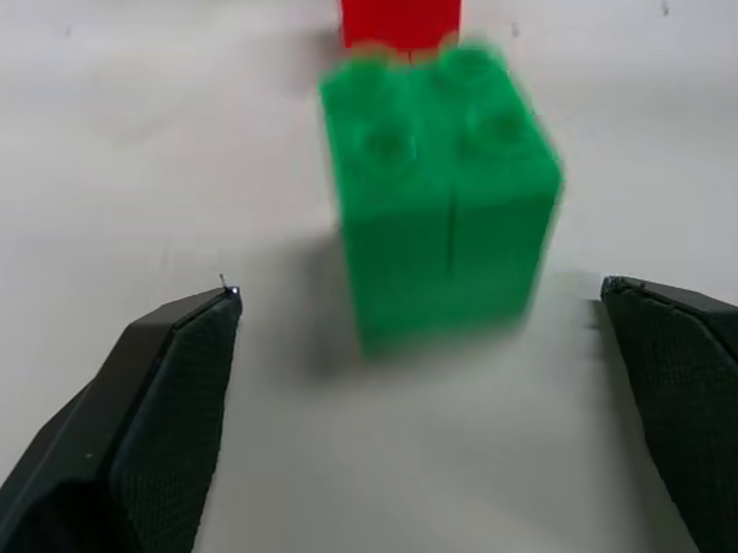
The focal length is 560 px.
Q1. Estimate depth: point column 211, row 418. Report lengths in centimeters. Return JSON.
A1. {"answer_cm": 8}

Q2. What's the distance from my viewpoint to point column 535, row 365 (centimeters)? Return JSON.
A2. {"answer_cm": 10}

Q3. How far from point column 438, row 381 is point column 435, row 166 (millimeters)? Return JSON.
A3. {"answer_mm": 38}

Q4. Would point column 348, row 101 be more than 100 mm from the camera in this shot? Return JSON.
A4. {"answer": false}

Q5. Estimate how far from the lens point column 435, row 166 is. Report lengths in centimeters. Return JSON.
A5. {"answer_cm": 8}

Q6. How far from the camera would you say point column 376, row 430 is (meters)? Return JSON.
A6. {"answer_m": 0.09}

